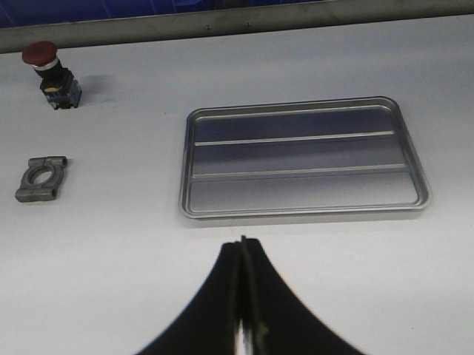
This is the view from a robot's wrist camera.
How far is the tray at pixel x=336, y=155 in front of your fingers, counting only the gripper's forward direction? Estimated 0.25 metres.
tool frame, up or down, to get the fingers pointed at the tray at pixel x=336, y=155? Move down.
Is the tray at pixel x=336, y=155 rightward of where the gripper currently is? yep
